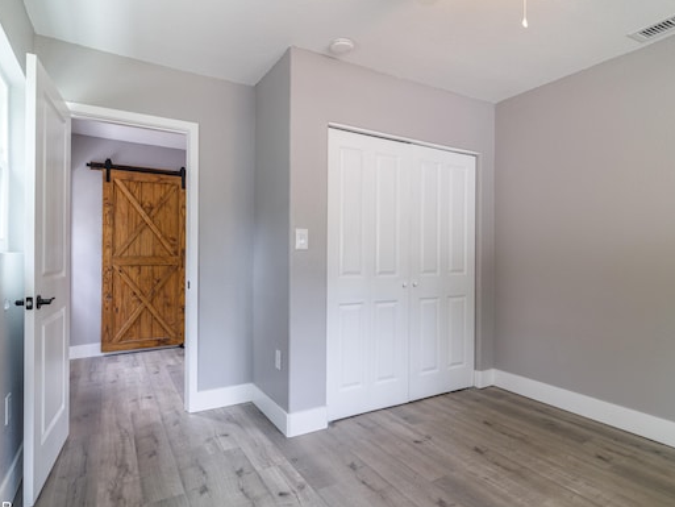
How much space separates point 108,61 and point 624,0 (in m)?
3.24

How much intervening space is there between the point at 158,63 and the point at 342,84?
4.54 feet

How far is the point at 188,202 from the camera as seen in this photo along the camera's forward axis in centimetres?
287

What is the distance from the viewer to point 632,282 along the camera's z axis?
8.70ft

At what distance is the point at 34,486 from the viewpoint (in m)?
1.74

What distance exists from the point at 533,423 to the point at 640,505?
2.89ft

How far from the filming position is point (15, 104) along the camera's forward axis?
2145 mm

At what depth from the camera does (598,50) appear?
2.61 metres

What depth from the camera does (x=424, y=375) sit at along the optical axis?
3.20 metres

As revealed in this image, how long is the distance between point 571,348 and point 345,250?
195cm

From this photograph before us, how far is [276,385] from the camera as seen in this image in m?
2.68

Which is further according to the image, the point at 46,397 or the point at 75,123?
the point at 75,123

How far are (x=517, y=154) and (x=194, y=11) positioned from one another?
9.18ft

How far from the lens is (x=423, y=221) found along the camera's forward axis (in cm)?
319

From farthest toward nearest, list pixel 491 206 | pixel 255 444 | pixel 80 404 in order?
pixel 491 206 > pixel 80 404 > pixel 255 444

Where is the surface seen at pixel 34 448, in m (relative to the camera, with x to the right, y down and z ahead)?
(-1.44, 0.93, 1.74)

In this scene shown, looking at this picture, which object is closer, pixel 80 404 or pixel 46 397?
pixel 46 397

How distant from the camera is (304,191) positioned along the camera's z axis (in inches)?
102

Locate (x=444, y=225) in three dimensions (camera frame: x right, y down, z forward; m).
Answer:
(0.94, -0.25, 3.31)

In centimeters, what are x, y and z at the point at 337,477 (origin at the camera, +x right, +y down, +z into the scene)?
(0, 123, 205)

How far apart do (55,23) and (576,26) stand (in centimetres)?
321

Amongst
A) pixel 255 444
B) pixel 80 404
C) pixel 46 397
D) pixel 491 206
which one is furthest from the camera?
pixel 491 206

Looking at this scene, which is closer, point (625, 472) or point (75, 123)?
point (625, 472)
